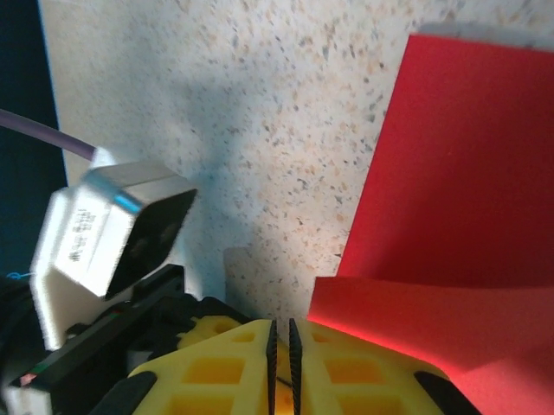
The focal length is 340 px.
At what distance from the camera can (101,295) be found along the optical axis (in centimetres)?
11.3

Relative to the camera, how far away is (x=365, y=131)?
10.7cm

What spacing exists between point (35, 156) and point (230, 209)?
485 mm

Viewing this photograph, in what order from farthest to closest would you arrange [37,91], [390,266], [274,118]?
[37,91], [274,118], [390,266]

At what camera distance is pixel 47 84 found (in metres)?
0.487

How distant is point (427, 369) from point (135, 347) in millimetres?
109

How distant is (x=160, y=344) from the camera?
0.131 m

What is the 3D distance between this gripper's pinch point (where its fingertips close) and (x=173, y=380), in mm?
39

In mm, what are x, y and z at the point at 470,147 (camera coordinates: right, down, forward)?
(47, -16, 82)

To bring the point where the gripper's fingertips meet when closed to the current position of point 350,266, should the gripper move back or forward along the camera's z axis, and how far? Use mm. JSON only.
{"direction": "forward", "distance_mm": 25}

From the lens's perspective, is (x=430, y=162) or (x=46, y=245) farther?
(x=46, y=245)

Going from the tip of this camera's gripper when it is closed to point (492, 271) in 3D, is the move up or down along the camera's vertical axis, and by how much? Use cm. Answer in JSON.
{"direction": "up", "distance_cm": 2.0}

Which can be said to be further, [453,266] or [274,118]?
[274,118]

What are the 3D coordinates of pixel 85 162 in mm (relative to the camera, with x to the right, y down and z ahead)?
(-230, -57, 401)

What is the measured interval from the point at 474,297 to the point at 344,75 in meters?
0.076

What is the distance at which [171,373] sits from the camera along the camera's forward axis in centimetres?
6.2

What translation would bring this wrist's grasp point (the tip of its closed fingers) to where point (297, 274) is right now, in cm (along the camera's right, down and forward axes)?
(0.7, -0.8, 5.0)

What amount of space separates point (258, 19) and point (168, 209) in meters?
0.084

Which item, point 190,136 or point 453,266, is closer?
point 453,266

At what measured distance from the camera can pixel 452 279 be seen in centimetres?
9.1

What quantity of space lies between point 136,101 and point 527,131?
0.806 feet

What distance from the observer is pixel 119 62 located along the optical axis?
0.865ft

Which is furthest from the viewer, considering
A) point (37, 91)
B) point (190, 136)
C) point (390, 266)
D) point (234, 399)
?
point (37, 91)

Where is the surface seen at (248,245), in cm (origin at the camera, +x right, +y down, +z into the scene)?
(-1.4, 1.7, 16.7)

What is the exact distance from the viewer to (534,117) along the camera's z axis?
0.071 meters

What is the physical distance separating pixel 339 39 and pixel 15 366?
17.7cm

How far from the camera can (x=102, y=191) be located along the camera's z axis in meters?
0.107
